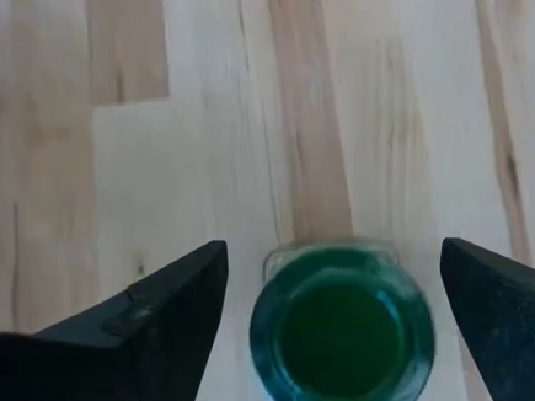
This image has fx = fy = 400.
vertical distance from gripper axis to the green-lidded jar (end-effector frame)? Down: 0.7 centimeters.
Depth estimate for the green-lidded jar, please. 9.1 centimeters.
